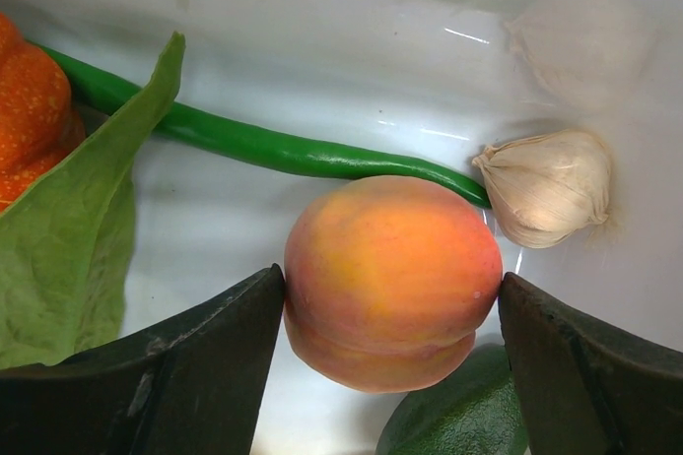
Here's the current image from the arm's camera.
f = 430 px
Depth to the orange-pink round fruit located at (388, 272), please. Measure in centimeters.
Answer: 11.6 centimetres
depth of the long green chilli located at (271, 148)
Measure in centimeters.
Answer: 16.2 centimetres
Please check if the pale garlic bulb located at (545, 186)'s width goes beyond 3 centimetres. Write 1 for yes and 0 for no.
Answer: 1
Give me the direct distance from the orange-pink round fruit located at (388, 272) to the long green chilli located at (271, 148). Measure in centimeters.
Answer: 7.7 centimetres
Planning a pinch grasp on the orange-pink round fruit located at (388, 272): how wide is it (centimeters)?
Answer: 6.4 centimetres
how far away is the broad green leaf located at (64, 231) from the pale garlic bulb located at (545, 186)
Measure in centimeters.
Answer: 16.2 centimetres
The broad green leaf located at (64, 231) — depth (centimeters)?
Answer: 13.4 centimetres
